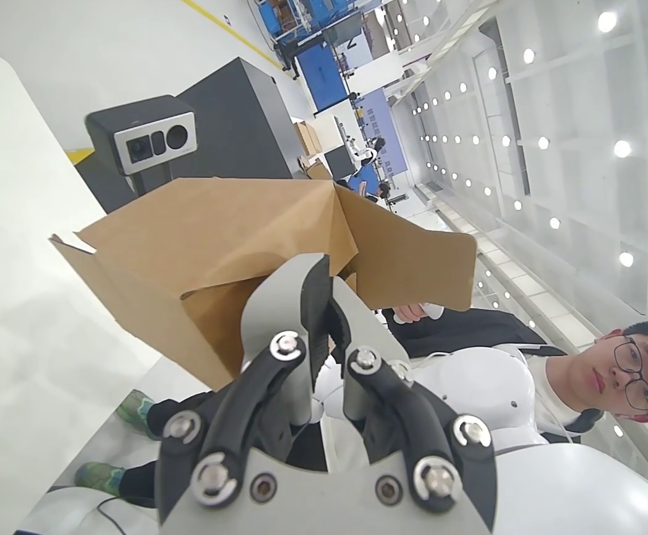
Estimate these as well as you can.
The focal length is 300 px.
the spot at (558, 314) depth value: 21.4 ft
3D dist the spot at (564, 59) to the spot at (601, 55): 2.2 ft
more remote of the spot at (564, 59) and the spot at (119, 200): the spot at (564, 59)
the spot at (601, 55) depth: 14.9 ft
the spot at (573, 215) vs the spot at (79, 333) nearer: the spot at (79, 333)
